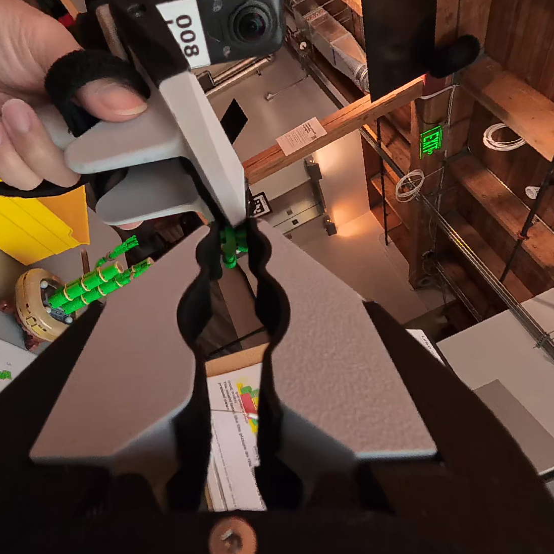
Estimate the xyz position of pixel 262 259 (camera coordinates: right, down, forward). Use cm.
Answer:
(-0.5, -0.5, 11.3)

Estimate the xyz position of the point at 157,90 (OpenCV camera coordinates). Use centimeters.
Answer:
(-5.0, -7.5, 15.7)

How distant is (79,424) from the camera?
2.62 inches

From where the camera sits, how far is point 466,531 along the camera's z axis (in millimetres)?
59

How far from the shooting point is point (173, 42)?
152 mm

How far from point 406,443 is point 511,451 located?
1.6 cm

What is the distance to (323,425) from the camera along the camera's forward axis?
0.070 metres

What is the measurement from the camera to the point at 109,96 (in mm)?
147

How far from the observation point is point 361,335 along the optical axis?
89mm

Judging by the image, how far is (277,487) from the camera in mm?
459

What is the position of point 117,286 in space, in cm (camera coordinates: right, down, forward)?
(-21.1, 1.2, 50.6)

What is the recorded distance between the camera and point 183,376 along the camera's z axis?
0.252 feet

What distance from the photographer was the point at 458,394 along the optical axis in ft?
0.258
